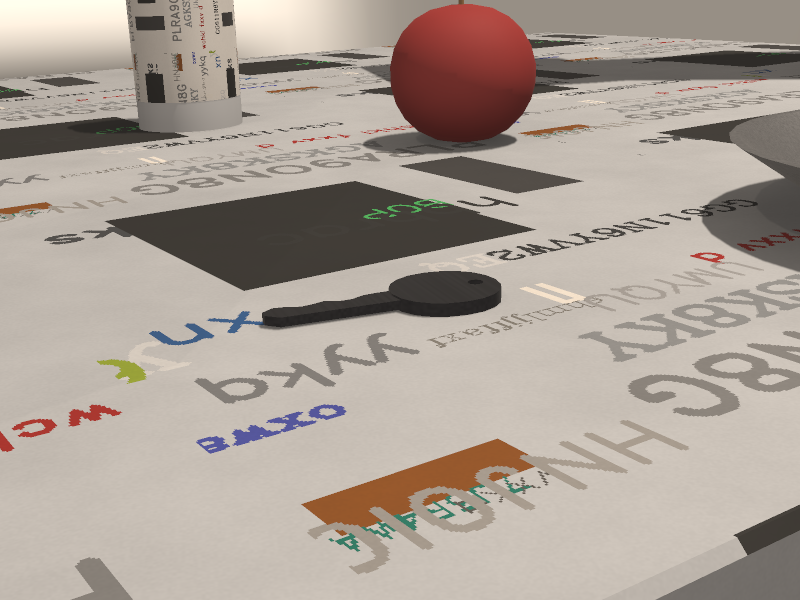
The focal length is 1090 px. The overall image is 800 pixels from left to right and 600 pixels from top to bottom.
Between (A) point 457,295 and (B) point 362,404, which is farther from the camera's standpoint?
(A) point 457,295

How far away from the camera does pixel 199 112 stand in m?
0.56

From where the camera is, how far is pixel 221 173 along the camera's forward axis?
442 millimetres

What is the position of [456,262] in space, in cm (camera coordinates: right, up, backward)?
(1.6, 1.0, -30.0)

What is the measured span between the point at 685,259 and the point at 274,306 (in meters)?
0.11

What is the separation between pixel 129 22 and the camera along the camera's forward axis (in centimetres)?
55.6

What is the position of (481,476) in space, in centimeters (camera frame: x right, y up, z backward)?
(1.3, -2.9, -17.5)

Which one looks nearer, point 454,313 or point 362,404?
point 362,404

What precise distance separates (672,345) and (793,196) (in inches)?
6.27

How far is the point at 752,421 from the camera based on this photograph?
19.2cm

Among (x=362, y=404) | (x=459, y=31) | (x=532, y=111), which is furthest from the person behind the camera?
(x=532, y=111)

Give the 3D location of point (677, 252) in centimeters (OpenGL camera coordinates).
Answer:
(7.7, 1.3, -30.2)

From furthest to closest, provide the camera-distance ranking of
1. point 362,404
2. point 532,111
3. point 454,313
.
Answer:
point 532,111 → point 454,313 → point 362,404

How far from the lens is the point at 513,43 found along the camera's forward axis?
1.532 feet

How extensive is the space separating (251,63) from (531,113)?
426mm

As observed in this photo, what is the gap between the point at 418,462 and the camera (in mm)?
181

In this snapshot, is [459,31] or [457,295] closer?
[457,295]

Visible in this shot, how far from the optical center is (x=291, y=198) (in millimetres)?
390

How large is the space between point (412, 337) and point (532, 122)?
328mm

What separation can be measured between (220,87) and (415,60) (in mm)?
136

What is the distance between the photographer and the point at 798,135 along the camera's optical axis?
36.9cm

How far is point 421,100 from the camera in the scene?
46.9 cm

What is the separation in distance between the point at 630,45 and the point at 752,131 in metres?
0.66
